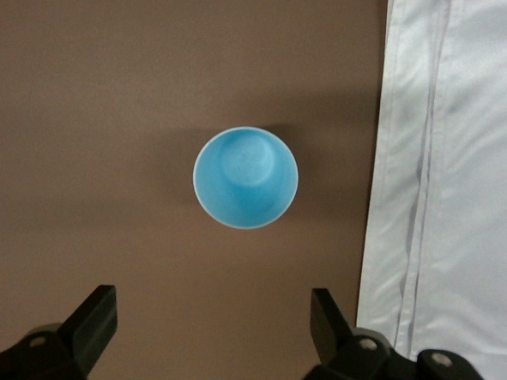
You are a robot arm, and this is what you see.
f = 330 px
Relative to the photo, should the cup be pushed down or up so it arrives at the cloth @ (433,293)?
down
Compared with the cup, is the gripper farther left? (yes/no)
Yes
State whether the gripper appears to the left or right of the cloth @ (433,293) in the photo.
left
Would a 3 inches advance along the gripper axis move the fingertips beyond the level of the cloth @ (433,293)? (yes/no)
No
